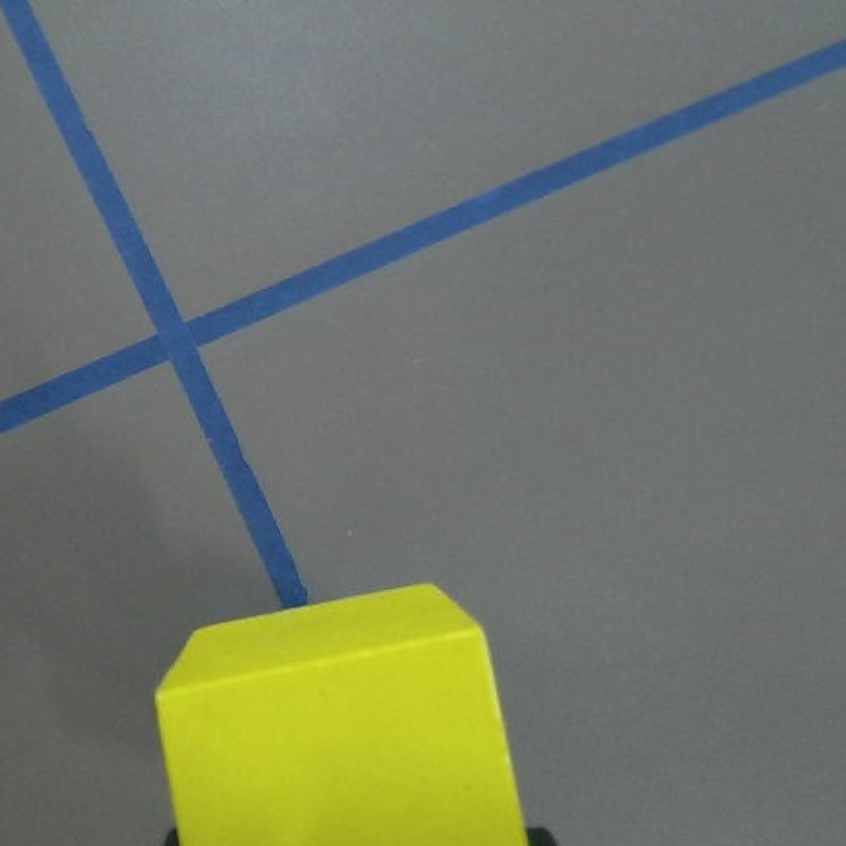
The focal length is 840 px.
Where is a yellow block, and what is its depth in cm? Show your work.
Position in the image: (339, 723)
Opposite edges: (167, 769), (499, 710)
Apparent span = sqrt((499 - 167)^2 + (769 - 710)^2) = 337 px
Actual span: about 5.7 cm
Depth = focal length * actual span / apparent span = 840 * 5.7 / 337 = 14.2 cm
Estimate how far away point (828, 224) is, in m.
0.326
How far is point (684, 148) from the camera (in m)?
0.324
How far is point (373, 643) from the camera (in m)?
0.149
